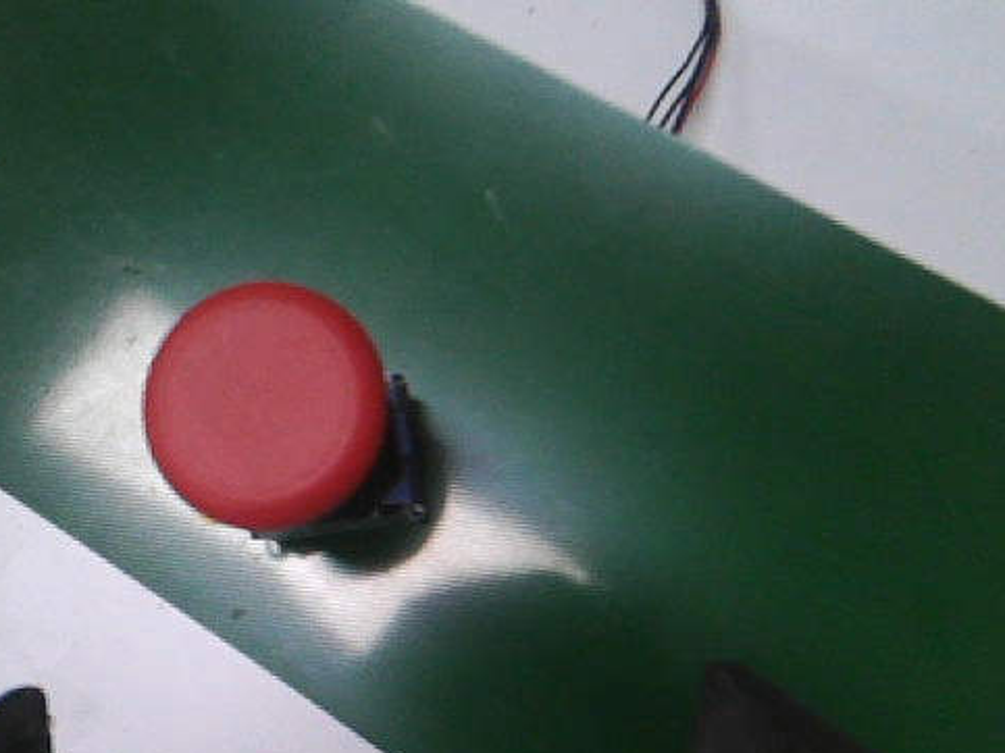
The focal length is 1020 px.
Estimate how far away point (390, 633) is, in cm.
21.8
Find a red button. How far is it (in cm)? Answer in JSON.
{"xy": [269, 383], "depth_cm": 14.7}
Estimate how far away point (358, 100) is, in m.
0.232
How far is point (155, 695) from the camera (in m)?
0.289
